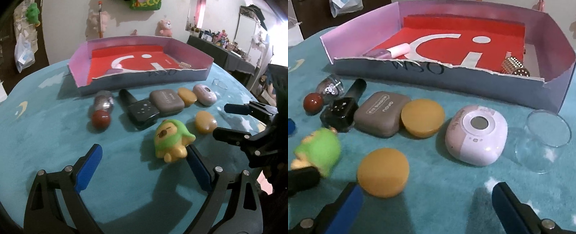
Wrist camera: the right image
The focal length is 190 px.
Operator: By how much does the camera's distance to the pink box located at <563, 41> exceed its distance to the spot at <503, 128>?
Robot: Estimated 32 millimetres.
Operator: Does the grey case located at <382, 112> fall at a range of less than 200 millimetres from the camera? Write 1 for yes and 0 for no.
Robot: 1
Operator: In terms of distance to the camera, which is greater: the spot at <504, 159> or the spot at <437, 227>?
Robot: The spot at <504, 159> is deeper.
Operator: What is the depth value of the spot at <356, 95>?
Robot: I'd estimate 206 millimetres.
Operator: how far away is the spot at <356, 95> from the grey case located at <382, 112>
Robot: Just about 61 millimetres.
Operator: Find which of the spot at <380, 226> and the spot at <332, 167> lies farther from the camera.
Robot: The spot at <332, 167> is farther.
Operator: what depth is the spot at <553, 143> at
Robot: Somewhere near 112 millimetres.
